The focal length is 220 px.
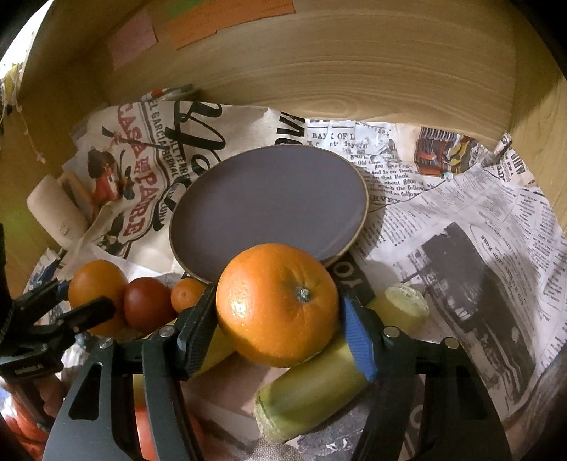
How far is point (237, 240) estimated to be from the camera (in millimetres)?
193

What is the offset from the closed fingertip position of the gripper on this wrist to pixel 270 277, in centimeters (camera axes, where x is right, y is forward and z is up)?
(-0.4, -3.9, 1.9)

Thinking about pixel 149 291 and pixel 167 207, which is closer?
pixel 149 291

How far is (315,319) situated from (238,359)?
0.243 feet

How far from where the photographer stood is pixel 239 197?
0.762 feet

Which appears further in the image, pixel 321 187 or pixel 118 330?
pixel 321 187

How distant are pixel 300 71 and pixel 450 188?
0.245 meters

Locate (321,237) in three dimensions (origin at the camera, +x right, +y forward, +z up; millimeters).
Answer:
(35, 171, -2)

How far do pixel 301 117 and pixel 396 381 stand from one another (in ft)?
1.070

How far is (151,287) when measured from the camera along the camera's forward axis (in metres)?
0.140

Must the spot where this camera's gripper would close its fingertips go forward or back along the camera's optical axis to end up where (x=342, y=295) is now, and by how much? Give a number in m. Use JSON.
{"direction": "back", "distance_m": 0.029}

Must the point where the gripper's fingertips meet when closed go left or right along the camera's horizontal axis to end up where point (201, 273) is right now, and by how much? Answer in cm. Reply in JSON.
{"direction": "left", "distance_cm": 6.0}

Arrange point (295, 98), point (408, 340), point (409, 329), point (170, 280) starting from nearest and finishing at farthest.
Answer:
point (408, 340), point (409, 329), point (170, 280), point (295, 98)

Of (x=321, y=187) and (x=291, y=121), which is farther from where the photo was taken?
(x=291, y=121)

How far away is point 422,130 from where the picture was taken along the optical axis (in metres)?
0.229

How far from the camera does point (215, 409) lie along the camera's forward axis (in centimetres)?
10.3

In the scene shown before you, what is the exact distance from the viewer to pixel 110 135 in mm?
246

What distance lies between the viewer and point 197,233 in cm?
20.5

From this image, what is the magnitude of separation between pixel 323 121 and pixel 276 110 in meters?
0.069

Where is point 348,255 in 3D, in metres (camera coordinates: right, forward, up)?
(0.056, 0.165, -0.016)

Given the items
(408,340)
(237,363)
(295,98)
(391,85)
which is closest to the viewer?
(408,340)

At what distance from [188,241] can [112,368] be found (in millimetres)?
154

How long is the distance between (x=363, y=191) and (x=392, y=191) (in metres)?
0.057

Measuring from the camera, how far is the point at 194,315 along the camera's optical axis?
84 mm

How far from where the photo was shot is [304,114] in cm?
28.5

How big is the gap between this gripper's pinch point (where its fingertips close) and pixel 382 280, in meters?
0.077

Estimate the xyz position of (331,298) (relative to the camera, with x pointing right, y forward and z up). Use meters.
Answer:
(0.025, 0.095, -0.029)
